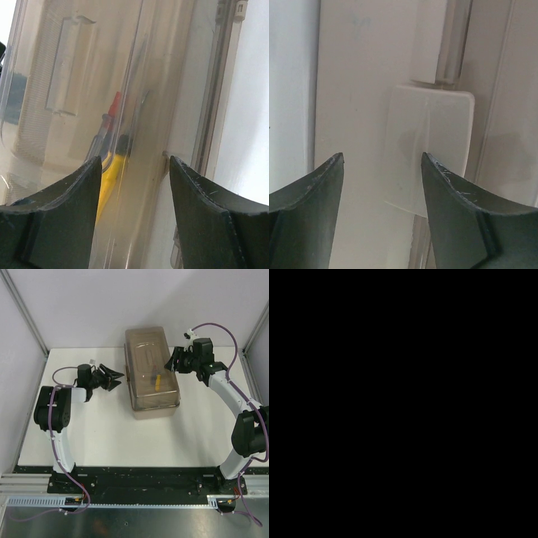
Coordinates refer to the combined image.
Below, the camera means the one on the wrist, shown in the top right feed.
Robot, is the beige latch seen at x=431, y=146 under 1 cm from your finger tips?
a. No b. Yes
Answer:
a
